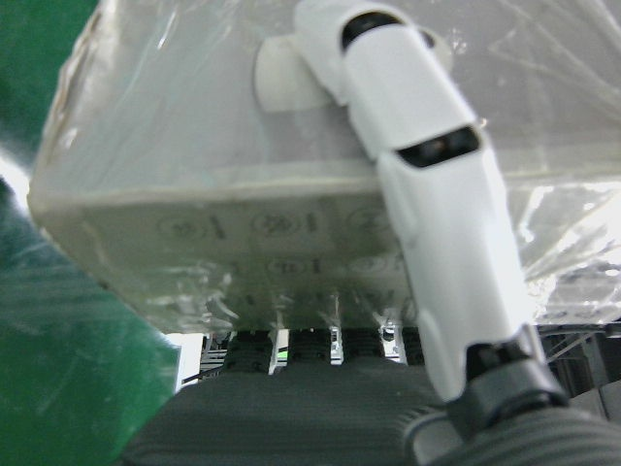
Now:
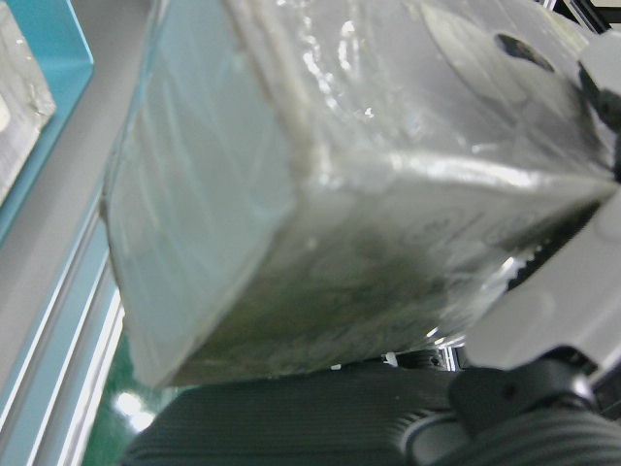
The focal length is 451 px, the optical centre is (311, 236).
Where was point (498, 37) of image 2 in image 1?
out of view
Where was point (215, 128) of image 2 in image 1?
out of view
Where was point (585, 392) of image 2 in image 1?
on the gripper
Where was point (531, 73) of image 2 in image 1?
out of view
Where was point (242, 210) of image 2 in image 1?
out of view
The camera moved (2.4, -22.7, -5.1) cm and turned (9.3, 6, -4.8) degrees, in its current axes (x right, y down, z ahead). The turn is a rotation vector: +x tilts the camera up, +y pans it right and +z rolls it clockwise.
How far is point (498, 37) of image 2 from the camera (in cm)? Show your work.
In image 1: out of view, so can't triangulate
Depth ≈ 11.1 cm
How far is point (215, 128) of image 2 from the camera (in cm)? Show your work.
In image 1: out of view, so can't triangulate
Depth ≈ 7.8 cm
